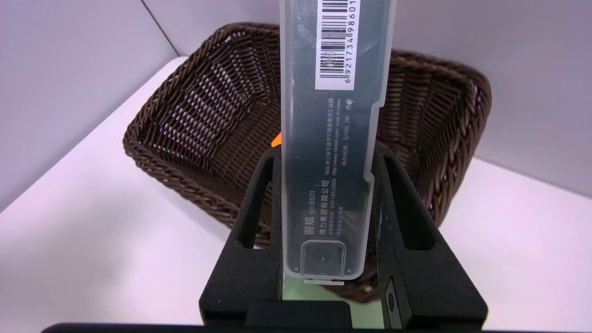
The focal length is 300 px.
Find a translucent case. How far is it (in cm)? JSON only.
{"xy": [333, 138], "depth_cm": 10.2}
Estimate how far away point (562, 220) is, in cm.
26.2
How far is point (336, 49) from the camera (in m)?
0.091
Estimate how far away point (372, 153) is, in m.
0.104
